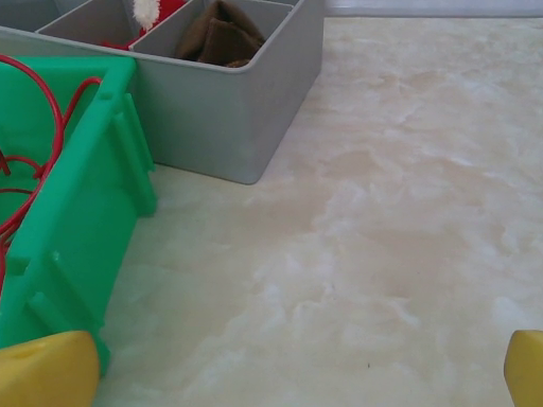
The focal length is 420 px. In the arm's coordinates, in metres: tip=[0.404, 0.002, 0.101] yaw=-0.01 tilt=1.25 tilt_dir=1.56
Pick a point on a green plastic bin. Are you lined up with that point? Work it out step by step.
Green plastic bin: pixel (67, 223)
Spot straight below the gripper: below the image
Offset right in the image ~ -0.084 m
Offset up in the image ~ 0.057 m
Image right, in the arm's axes = (cos(yaw), sin(yaw)) = (cos(-0.01), sin(-0.01)) = (1.000, -0.010)
Image up, in the arm's axes = (-sin(yaw), cos(yaw)) = (0.010, 1.000)
Move = offset right * image right + offset up * image up = -0.084 * (1.000, -0.010) + 0.057 * (0.010, 1.000) = (-0.083, 0.058) m
Goal = tip + move = (0.404, 0.002) + (-0.083, 0.058) = (0.321, 0.060) m
Distance to move = sqrt((-0.083)**2 + 0.058**2) = 0.101 m
Lined up (within 0.02 m)? 0.101 >= 0.02, so no
